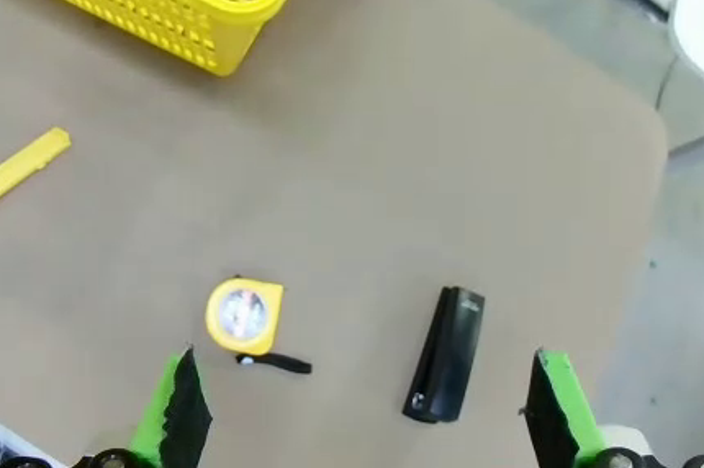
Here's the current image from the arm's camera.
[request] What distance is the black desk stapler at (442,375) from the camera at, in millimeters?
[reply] 462 mm
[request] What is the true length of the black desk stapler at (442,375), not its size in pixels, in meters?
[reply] 0.115 m
